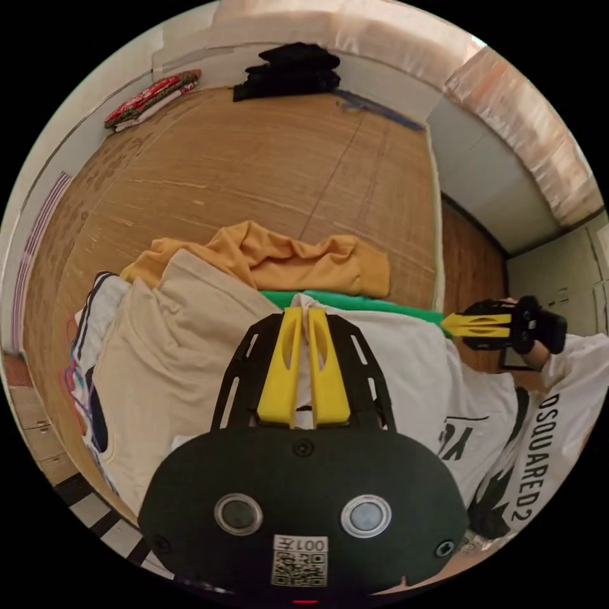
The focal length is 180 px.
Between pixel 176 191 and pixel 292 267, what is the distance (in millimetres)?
333

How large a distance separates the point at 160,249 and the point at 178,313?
95 millimetres

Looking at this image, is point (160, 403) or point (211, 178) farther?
point (211, 178)

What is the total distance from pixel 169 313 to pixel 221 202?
0.793 ft

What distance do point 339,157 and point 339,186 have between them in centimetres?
11.1

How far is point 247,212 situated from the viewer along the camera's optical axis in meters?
0.28

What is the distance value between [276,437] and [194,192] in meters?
0.42

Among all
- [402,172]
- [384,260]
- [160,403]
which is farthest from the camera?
[402,172]

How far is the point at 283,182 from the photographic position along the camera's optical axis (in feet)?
0.96

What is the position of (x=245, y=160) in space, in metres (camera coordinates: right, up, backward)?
(-0.138, 0.326, -0.298)

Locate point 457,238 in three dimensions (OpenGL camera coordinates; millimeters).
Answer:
(1039, 495, -927)

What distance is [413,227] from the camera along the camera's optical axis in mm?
307

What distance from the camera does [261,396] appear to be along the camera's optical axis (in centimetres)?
6.6

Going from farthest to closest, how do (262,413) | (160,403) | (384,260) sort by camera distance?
1. (384,260)
2. (160,403)
3. (262,413)

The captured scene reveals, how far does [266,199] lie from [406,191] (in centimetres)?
31.8

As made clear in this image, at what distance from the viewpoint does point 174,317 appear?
0.486ft

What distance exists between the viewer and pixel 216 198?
27.5cm

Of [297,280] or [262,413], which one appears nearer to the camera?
[262,413]

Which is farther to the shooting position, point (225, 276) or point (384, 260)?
point (384, 260)

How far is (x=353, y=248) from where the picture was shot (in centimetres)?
24.1

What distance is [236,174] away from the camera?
0.29m

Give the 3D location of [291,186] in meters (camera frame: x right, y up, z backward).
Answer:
(-0.032, 0.235, -0.294)

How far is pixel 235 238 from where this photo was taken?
0.21 m
